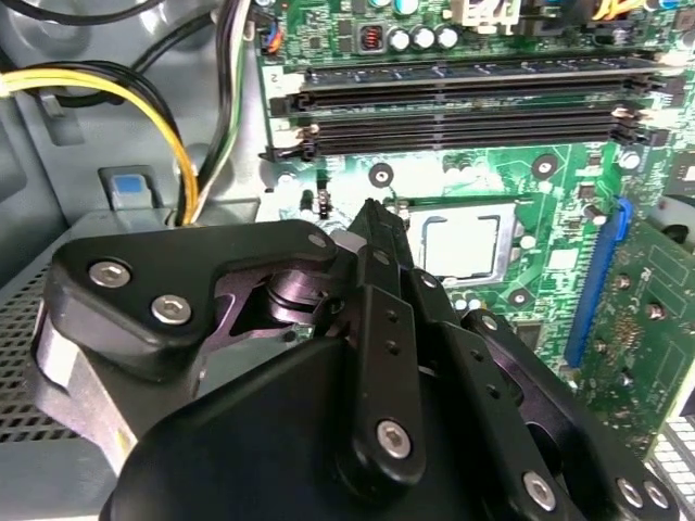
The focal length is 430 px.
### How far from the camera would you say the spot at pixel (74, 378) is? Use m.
0.072 m

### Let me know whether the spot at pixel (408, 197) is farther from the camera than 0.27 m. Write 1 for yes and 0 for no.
0

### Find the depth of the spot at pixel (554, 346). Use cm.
25.6 cm

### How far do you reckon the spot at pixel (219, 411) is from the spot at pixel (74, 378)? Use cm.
2.8 cm

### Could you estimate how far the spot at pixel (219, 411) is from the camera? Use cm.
6.4 cm

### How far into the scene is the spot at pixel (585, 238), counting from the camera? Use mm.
218 mm

